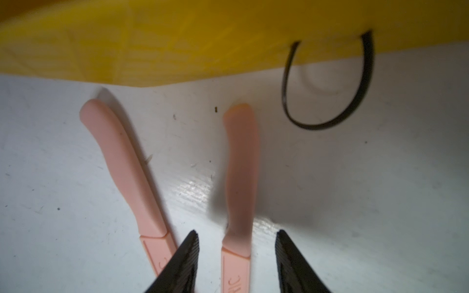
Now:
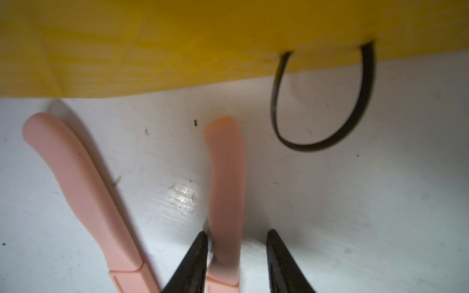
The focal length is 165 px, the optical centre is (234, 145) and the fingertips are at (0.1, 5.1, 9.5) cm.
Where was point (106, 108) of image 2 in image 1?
[142, 96]
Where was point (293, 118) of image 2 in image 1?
[303, 104]
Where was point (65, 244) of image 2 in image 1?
[105, 212]
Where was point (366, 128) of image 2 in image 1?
[374, 115]
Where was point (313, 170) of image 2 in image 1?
[321, 153]
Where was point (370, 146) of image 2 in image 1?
[378, 133]
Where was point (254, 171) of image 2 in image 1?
[267, 153]
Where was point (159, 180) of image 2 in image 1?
[184, 160]
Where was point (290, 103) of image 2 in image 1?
[300, 91]
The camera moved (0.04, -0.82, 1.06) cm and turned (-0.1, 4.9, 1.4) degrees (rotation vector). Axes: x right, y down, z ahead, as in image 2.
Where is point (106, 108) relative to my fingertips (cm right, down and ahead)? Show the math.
In image 1: (142, 96)
Lens distortion: small, but non-square pixels can throw off triangulation
Depth ≈ 7.7 cm
Right of the camera = (x − centre x) × depth ÷ focal length = (106 − 234) × 7.7 ÷ 165 = -6.0 cm
Down from the camera = (y − centre y) × depth ÷ focal length = (108 − 145) × 7.7 ÷ 165 = -1.7 cm
From the fingertips = (right, down, depth) − fingertips = (-6.0, -1.7, 7.7) − (0.1, 5.1, 9.5) = (-6.1, -6.8, -1.8) cm
Between the fingers? no
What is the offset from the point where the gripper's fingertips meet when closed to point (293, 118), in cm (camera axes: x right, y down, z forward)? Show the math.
In image 1: (303, 104)
Lens distortion: small, but non-square pixels can throw off triangulation
Depth ≈ 7.9 cm
Right of the camera = (x − centre x) × depth ÷ focal length = (293 − 234) × 7.9 ÷ 165 = 2.8 cm
Down from the camera = (y − centre y) × depth ÷ focal length = (118 − 145) × 7.9 ÷ 165 = -1.3 cm
From the fingertips = (right, down, depth) − fingertips = (2.8, -1.3, 7.9) − (0.1, 5.1, 9.5) = (2.7, -6.4, -1.6) cm
Between the fingers? no
